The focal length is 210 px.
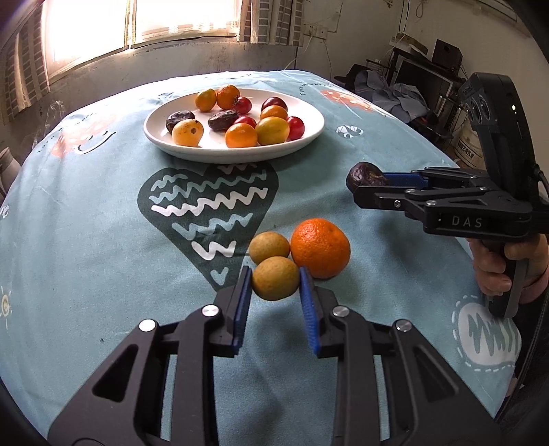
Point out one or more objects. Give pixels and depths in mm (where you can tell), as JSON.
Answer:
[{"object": "mandarin", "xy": [320, 247], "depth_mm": 134}, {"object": "small tan fruit", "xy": [275, 278], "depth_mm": 109}, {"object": "teal tablecloth", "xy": [85, 240]}]

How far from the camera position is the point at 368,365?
4.7 centimetres

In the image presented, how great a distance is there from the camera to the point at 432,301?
0.455ft

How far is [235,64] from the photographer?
0.90 m

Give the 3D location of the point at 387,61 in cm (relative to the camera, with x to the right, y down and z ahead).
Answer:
(85.6, -118.1, 109.9)

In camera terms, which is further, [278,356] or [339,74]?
[339,74]

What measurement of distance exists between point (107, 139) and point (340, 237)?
0.34m

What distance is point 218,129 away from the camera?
0.26 m

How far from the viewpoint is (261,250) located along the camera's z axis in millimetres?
140

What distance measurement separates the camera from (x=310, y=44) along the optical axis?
37.05 inches

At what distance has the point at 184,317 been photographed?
118 mm

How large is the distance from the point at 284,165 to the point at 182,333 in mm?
207

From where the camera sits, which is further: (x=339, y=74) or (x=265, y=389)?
(x=339, y=74)

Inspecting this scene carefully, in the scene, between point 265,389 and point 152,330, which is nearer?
point 152,330

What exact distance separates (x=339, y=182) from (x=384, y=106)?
991 millimetres

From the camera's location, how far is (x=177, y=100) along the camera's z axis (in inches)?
11.53

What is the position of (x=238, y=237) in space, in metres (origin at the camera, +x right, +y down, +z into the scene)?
(-0.029, 0.016, 0.166)

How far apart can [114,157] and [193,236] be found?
18.0 centimetres
